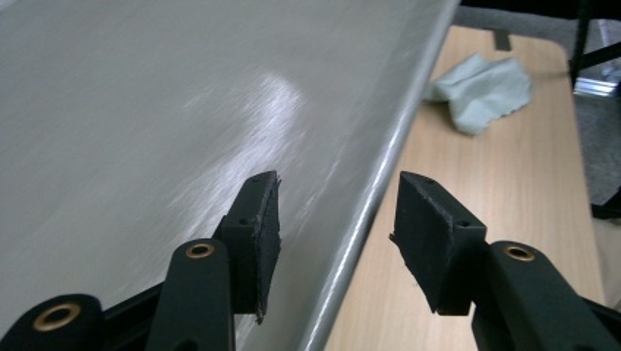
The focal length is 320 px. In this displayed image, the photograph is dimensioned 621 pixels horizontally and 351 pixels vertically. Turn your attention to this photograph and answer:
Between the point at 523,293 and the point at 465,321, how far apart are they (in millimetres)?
261

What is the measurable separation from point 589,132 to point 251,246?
1483mm

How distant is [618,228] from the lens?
0.38m

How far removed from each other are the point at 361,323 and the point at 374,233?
85mm

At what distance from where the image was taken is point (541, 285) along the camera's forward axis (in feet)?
0.19

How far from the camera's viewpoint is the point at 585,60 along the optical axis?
1154 mm

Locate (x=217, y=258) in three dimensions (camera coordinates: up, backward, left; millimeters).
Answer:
(-17, -66, 19)

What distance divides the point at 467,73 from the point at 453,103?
0.170 feet

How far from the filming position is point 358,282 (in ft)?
0.96

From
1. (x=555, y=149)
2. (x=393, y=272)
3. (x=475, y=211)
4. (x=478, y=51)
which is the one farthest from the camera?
(x=478, y=51)

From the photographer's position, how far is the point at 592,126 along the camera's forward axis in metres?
1.15

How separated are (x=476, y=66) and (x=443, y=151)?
131 millimetres

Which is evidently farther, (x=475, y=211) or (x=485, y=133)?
(x=485, y=133)

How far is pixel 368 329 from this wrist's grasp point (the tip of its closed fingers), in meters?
0.21

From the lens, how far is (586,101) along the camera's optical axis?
120.5 centimetres

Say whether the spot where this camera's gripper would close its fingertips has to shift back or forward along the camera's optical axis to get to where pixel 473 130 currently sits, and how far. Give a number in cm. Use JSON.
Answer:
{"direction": "forward", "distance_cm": 25.1}

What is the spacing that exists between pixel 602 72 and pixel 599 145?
0.37 meters

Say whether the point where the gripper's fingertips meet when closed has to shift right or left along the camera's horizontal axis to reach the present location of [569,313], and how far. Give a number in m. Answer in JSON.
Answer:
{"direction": "right", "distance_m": 0.033}

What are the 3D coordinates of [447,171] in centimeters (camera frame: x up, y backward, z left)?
(0.4, -34.6, -14.9)

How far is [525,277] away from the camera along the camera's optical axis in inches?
2.39

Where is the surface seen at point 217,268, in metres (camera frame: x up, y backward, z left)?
(-0.018, -0.063, 0.019)

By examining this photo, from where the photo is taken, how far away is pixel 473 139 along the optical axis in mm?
367

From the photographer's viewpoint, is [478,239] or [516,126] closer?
[478,239]

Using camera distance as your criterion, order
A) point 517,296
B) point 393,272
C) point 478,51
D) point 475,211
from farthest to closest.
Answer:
1. point 478,51
2. point 475,211
3. point 393,272
4. point 517,296

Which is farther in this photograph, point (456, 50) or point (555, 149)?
point (456, 50)

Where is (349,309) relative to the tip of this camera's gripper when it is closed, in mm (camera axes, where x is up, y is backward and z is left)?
(-111, -167, -25)

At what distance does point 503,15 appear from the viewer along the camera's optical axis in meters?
1.46
